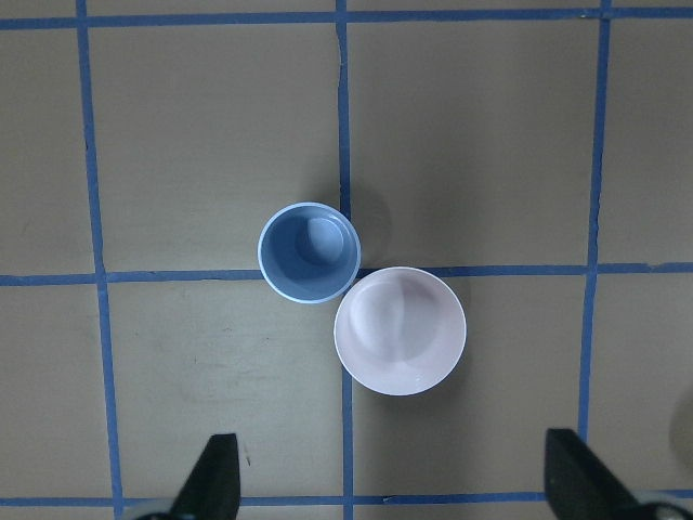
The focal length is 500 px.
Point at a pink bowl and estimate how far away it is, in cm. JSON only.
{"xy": [400, 330], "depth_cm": 49.5}
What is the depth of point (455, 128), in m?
0.47
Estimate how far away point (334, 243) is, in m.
0.48
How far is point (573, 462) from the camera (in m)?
0.13
